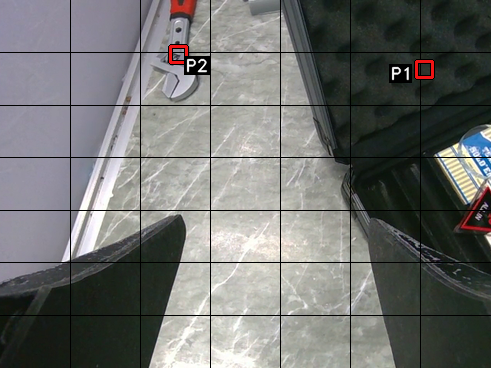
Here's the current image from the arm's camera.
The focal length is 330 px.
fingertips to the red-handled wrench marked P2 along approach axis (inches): 13.4
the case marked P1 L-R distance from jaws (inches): 5.6 right
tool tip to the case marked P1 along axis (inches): 8.7
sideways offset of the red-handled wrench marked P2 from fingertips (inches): 5.8 left
